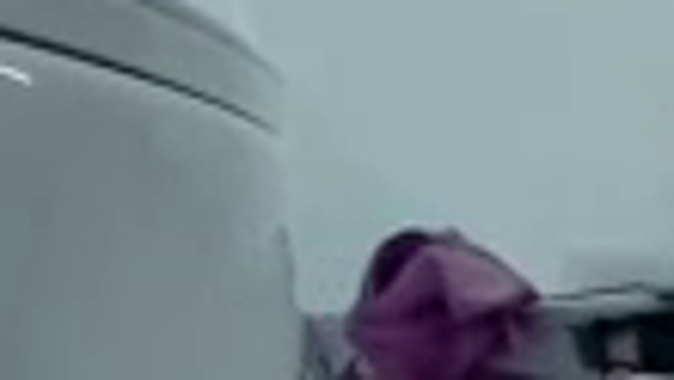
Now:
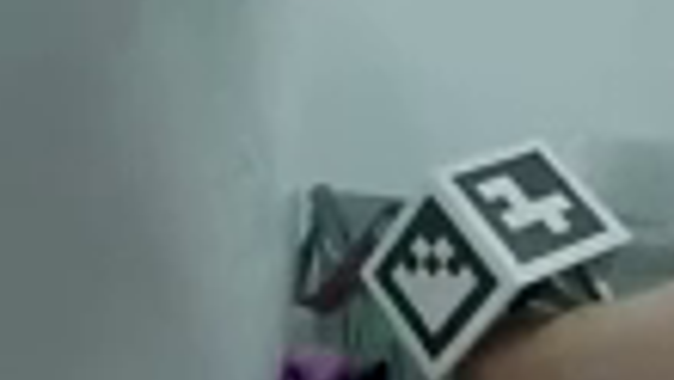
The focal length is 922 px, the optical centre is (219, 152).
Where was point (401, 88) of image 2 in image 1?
[377, 206]
